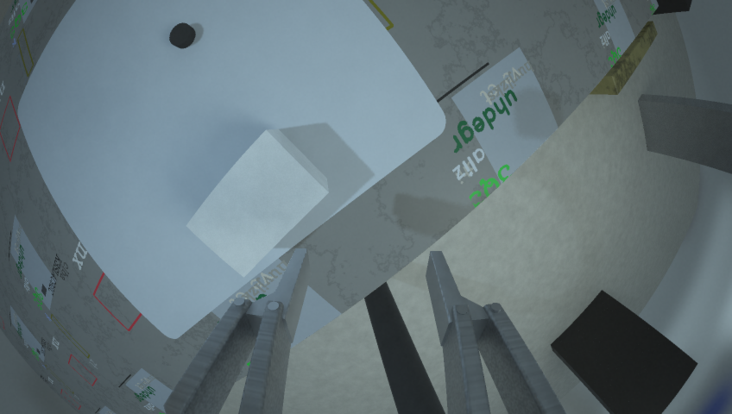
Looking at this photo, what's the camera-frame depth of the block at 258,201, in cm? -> The block at 258,201 sits about 16.8 centimetres away.
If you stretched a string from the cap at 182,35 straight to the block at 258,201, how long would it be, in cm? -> They're about 16.1 centimetres apart.
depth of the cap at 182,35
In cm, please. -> That's 15.4 centimetres.
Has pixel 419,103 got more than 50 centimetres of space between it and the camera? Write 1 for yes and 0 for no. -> 0
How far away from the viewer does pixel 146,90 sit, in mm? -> Maybe 169 millimetres.
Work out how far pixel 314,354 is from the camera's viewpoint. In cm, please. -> 124.7 centimetres, roughly.
